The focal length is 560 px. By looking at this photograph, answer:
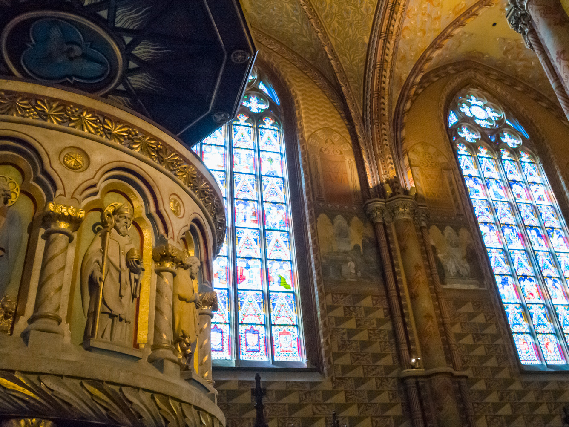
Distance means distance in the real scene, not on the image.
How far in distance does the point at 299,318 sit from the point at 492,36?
29.3 feet

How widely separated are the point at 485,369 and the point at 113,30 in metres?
8.64

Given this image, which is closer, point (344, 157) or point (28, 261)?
point (28, 261)

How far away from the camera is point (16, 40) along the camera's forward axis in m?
3.93

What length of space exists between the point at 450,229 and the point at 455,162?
1929mm

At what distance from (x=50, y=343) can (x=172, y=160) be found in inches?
57.4

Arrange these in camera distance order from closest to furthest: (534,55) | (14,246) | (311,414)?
(14,246), (311,414), (534,55)

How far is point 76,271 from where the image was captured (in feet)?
9.67

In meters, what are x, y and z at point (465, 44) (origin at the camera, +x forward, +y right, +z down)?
(13.84, 4.47, -4.18)

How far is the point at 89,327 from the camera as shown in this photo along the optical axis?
281 cm

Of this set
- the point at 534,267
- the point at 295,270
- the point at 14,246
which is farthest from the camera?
the point at 534,267

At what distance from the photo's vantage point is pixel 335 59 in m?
12.4

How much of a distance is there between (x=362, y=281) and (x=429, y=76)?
243 inches

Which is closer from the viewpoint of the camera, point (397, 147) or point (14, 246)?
point (14, 246)

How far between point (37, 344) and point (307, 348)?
23.4 feet

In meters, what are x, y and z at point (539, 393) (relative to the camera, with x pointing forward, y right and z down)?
(10.07, 4.52, 3.17)

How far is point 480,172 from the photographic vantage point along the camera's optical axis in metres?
13.1

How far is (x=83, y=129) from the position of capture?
324 centimetres

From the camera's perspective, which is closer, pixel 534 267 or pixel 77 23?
pixel 77 23

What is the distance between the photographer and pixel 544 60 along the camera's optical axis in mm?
6682

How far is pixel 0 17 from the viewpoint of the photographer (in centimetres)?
380

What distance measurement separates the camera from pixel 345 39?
1242 centimetres

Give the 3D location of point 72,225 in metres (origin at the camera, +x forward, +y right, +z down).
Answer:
(2.93, -1.11, 0.06)
